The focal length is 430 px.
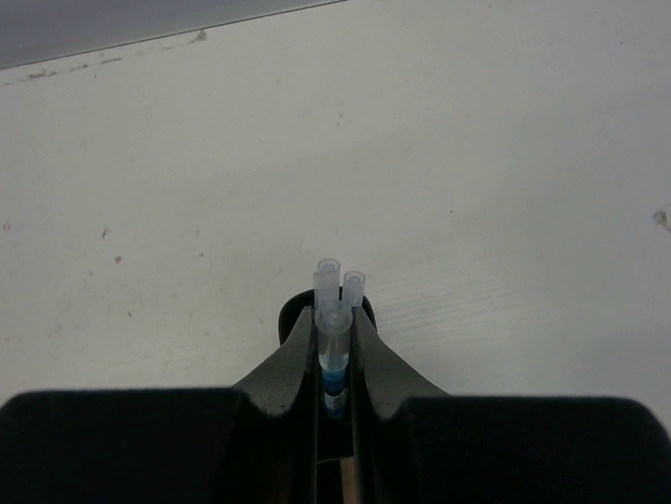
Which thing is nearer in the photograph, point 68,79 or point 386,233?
point 386,233

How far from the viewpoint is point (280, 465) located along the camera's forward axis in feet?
0.18

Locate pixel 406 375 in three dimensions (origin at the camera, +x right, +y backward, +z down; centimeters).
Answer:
(1.5, -8.7, 2.5)

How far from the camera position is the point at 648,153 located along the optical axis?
13.16 inches

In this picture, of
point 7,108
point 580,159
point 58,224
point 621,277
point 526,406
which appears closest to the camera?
point 526,406

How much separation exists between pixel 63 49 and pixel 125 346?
0.971 feet

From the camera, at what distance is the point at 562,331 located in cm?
30.8

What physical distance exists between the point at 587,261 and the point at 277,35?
32.7 centimetres

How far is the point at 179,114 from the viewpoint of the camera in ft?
1.24

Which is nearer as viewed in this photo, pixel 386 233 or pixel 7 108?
pixel 386 233

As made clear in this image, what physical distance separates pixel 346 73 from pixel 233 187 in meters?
0.14

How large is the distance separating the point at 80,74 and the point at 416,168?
1.060ft

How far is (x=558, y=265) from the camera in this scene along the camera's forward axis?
0.32 m

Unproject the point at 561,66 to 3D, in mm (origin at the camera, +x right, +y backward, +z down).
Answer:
(193, -358, -158)

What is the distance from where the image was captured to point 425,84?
365 mm

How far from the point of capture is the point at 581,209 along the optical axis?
32.8 cm

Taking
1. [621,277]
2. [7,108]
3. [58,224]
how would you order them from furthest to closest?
1. [7,108]
2. [58,224]
3. [621,277]

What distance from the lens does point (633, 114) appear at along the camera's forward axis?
1.126 feet

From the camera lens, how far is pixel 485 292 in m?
0.32

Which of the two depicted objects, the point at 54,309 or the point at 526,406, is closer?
the point at 526,406

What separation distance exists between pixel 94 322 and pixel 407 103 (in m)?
0.31

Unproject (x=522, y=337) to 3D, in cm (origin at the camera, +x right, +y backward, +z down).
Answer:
(13.8, -30.9, 6.3)

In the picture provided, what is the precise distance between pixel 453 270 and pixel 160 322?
0.23m
